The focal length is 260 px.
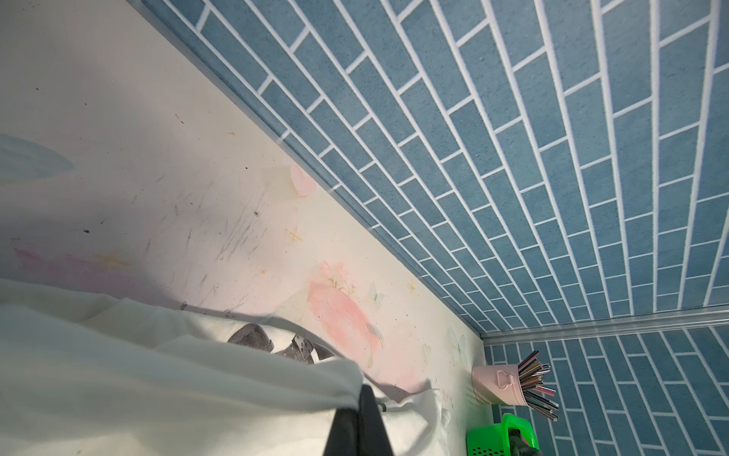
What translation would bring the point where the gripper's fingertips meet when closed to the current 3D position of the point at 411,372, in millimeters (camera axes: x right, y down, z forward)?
(111, 172, 398)

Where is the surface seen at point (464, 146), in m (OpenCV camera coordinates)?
(0.168, -0.146, 0.389)

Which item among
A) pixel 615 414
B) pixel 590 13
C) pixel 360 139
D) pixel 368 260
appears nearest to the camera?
pixel 590 13

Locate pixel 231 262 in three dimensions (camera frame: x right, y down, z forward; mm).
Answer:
(-140, 15, 289)

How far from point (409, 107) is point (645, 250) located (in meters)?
0.540

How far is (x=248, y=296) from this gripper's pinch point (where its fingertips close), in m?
0.232

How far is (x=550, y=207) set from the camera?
0.451 m

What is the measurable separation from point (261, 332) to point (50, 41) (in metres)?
0.312

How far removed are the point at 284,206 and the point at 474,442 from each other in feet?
2.036

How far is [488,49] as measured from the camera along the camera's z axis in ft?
0.970

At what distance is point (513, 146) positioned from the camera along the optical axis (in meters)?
0.377

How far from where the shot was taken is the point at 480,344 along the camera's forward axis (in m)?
0.838

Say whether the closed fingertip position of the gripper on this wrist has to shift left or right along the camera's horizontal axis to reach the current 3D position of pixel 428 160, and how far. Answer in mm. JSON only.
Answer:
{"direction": "right", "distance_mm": 122}

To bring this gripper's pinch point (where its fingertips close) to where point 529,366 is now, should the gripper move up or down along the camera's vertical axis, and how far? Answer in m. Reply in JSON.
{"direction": "down", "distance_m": 0.220}

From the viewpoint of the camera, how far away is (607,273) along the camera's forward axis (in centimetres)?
56.2

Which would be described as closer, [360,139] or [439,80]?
[439,80]

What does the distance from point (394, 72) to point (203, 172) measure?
26.3 centimetres

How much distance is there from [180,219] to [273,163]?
0.156m

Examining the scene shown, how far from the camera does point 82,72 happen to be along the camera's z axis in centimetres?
23.5

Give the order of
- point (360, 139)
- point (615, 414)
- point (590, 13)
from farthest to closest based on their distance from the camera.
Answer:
1. point (615, 414)
2. point (360, 139)
3. point (590, 13)

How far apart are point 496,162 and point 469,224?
13.9 cm

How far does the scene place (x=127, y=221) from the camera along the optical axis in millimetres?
229

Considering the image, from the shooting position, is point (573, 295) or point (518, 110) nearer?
point (518, 110)

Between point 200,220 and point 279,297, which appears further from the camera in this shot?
point 279,297

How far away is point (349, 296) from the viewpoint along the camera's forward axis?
420mm

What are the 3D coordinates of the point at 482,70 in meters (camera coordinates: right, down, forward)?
(0.157, -0.204, 0.312)

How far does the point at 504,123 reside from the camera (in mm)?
354
